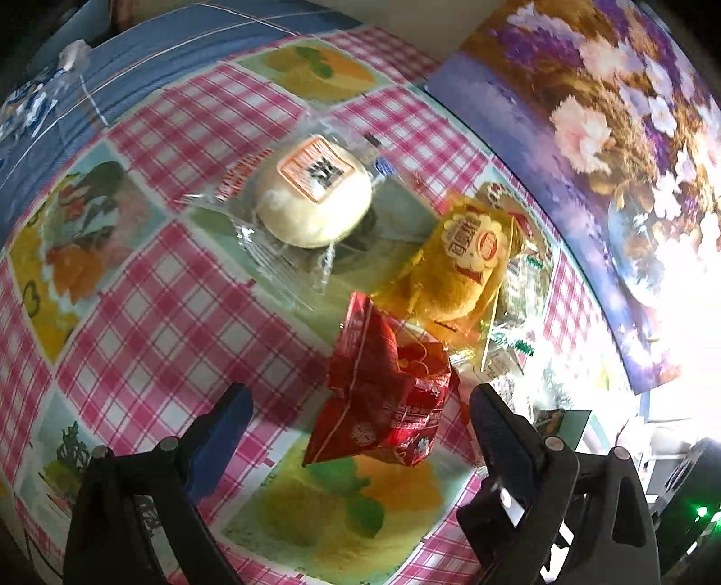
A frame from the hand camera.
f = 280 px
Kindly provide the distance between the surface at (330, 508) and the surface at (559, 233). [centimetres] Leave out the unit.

34.8

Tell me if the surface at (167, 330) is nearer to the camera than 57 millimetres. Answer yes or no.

No

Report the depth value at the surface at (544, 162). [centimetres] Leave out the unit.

21.5

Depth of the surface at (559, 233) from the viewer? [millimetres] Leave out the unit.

256

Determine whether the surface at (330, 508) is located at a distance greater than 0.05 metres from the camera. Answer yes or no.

Yes

